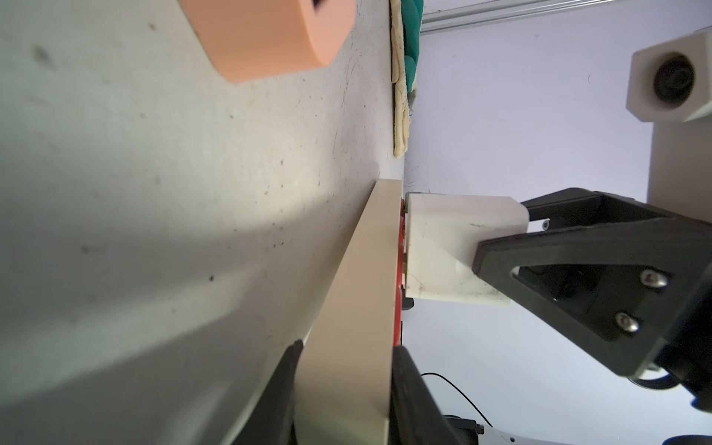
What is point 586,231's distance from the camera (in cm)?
11.1

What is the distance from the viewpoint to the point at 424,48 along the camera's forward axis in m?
0.672

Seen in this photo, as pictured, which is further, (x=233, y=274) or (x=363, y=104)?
(x=363, y=104)

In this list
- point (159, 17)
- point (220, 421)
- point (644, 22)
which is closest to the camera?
point (159, 17)

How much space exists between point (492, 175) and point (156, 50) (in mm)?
715

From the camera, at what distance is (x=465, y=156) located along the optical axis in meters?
0.652

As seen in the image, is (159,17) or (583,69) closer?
(159,17)

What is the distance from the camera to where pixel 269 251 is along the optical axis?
87 mm

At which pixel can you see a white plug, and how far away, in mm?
(454, 247), 150 mm

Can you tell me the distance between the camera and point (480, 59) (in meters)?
0.632

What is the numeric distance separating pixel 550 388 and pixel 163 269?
857 mm

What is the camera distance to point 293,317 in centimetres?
10.6

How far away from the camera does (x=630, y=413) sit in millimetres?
565

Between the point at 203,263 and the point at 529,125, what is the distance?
2.475ft

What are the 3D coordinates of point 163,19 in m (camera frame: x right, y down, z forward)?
(-0.034, -0.035, 0.046)

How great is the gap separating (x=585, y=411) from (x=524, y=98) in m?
0.711

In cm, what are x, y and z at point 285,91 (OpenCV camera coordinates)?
(-2.2, -4.2, 8.7)

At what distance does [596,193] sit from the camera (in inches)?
6.40
